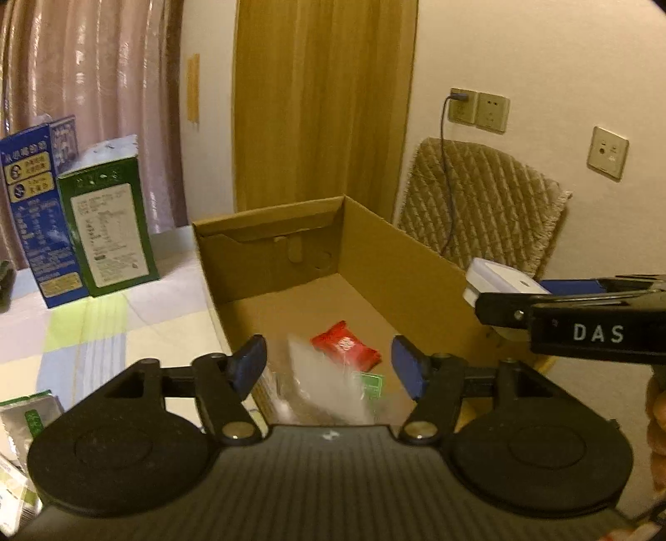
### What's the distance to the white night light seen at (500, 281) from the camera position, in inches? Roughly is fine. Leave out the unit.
7

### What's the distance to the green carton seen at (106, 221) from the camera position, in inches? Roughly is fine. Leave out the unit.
14

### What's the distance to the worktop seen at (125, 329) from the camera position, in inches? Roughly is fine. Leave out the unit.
14

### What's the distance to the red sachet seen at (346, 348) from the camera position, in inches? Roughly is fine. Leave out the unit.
13

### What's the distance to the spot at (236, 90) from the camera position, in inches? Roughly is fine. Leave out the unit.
21

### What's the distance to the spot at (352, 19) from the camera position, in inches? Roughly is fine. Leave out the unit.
22

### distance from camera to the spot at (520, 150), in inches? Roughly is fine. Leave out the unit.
23

